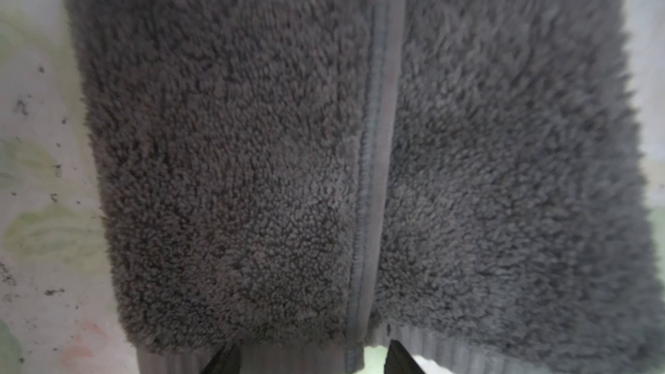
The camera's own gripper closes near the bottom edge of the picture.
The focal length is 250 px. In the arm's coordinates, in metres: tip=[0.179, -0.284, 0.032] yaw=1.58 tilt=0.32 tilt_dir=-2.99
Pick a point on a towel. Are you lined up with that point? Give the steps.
Towel: at (368, 171)
Spot straight below the gripper: (311, 352)
Offset right in the picture ≈ 0.019 m
Offset up in the picture ≈ 0.065 m
Picture right, in the arm's axes = (cos(yaw), sin(yaw)) = (cos(1.58), sin(1.58)) = (-0.009, 1.000)
Picture up, in the arm's axes = (-sin(yaw), cos(yaw)) = (-1.000, -0.009)
Move = offset right · picture right + offset up · picture up = 0.019 · (-0.009, 1.000) + 0.065 · (-1.000, -0.009) = (-0.065, 0.018) m
Target = tip + move = (0.179, -0.284) + (-0.065, 0.018) = (0.114, -0.266) m
Distance to move = √((-0.065)² + 0.018²) = 0.067 m
Lined up (within 0.02 m)? 0.067 ≥ 0.02, so no
